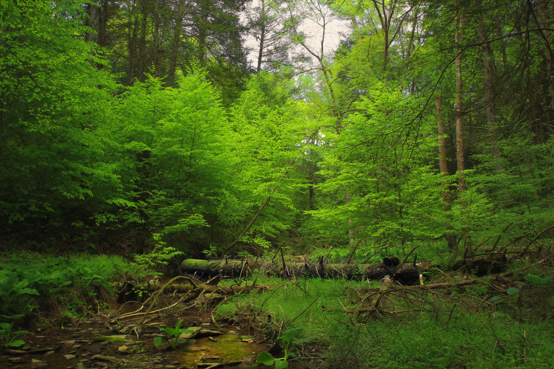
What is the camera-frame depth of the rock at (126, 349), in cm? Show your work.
Edge pixels: (117, 349), (132, 349)
Actual size across the line of sight ~ 20.1 cm
Apparent size = 132 - 117 = 15 px
Focal length ~ 300 px
Depth = focal length * actual size / apparent size = 300 * 20.1 / 15 = 402.0 cm
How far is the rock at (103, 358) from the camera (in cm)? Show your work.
Edge pixels: (91, 357), (116, 359)
Actual size across the line of sight ~ 30.6 cm
Apparent size = sqrt((116 - 91)**2 + (359 - 357)**2) = 25 px
Depth = focal length * actual size / apparent size = 300 * 30.6 / 25 = 367.2 cm
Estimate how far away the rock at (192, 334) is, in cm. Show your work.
Edge pixels: (179, 336), (201, 327)
Actual size across the line of sight ~ 35.5 cm
Apparent size = sqrt((201 - 179)**2 + (336 - 327)**2) = 24 px
Depth = focal length * actual size / apparent size = 300 * 35.5 / 24 = 443.8 cm
